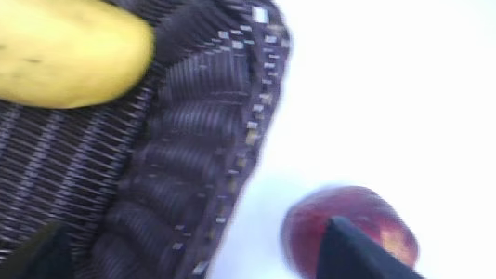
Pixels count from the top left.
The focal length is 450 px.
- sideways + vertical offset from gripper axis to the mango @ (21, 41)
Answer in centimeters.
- Left by 7 cm / up by 4 cm.
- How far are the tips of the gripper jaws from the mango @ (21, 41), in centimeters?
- Roughly 12 cm.
